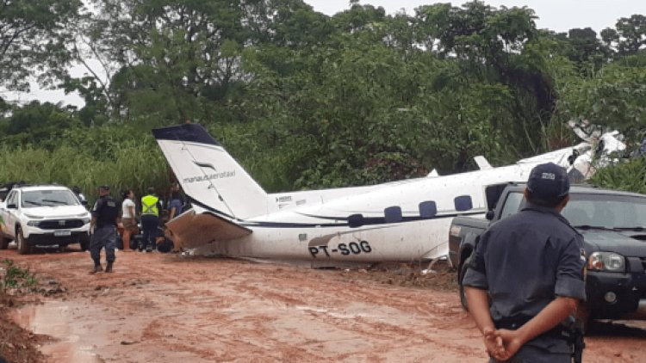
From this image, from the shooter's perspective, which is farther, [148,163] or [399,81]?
[148,163]

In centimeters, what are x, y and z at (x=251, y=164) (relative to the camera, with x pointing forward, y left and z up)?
(2870, 214, 51)

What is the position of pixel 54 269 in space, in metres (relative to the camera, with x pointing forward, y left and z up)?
(20.48, 5.77, -1.90)

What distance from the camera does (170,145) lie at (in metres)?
20.9

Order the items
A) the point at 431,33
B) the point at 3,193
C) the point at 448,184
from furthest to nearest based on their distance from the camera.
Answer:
the point at 431,33
the point at 3,193
the point at 448,184

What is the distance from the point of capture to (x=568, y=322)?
4.62m

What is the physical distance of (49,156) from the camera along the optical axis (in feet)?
134

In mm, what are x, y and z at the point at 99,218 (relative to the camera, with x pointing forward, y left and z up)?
(18297, 4296, -704)

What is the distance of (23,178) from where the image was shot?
3800cm

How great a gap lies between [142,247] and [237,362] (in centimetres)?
1706

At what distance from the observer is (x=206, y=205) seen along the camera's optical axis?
20.8 m

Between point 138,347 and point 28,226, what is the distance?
15956 millimetres

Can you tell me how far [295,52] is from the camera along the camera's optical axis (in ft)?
115

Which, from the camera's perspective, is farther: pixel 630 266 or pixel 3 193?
pixel 3 193

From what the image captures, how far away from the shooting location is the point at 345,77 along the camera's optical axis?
26203 millimetres

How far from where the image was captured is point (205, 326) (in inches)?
461

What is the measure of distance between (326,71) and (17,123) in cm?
2955

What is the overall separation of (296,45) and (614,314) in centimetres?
4334

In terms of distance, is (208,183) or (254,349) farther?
(208,183)

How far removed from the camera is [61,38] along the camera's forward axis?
56.0 m

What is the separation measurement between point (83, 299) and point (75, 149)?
87.2 ft

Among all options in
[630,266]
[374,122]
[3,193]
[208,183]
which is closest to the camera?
[630,266]

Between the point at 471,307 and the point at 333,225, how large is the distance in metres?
13.5
